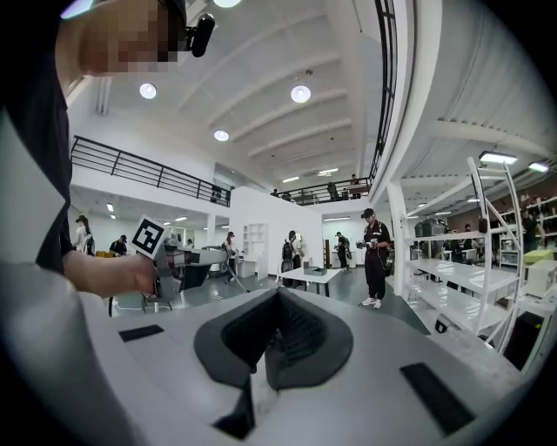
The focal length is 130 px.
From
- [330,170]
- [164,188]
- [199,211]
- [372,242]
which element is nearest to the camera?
[372,242]

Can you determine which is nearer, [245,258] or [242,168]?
[245,258]

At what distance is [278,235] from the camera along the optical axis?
4277 mm

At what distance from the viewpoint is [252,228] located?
4.718 m

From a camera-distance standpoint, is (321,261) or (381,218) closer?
(321,261)

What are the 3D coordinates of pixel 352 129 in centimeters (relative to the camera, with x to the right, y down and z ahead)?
(320.2, -411.9, 459.4)

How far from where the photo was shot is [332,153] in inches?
249.39

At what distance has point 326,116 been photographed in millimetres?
4327

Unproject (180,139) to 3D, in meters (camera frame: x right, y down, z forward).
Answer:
(-3.802, -3.222, 3.846)

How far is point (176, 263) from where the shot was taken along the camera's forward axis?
0.705ft

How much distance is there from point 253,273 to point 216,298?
2.102 m

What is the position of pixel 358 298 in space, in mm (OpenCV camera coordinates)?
(1591, 1515, 2230)

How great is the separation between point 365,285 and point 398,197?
2272mm

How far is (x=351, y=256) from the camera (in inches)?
182.83

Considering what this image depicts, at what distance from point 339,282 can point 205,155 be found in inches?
271.83

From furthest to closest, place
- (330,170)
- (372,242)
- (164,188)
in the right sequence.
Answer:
(330,170)
(164,188)
(372,242)

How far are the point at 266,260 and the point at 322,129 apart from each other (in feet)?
19.154

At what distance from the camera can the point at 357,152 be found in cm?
529.5

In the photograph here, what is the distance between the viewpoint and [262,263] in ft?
13.537

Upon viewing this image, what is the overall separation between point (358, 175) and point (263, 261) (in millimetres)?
6762

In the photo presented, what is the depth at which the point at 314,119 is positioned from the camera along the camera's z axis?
456.2cm

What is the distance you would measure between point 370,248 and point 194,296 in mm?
3629

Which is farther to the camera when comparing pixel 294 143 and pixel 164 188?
pixel 294 143
